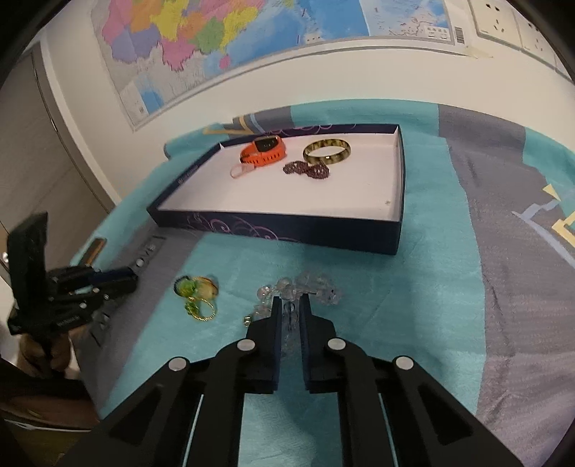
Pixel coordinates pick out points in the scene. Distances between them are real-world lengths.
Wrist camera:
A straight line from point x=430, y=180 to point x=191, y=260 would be 25cm long.
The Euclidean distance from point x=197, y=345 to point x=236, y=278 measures 6cm.
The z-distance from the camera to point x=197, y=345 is 14cm.
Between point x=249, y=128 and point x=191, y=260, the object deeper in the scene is point x=249, y=128.
